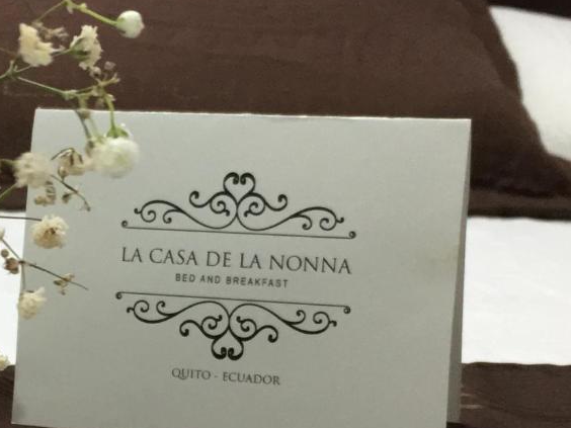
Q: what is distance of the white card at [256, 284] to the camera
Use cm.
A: 38.3
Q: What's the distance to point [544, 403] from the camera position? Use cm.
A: 39.8
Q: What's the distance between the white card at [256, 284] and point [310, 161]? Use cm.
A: 3.1
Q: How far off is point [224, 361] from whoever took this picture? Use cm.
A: 38.4
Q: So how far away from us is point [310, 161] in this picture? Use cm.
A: 38.0
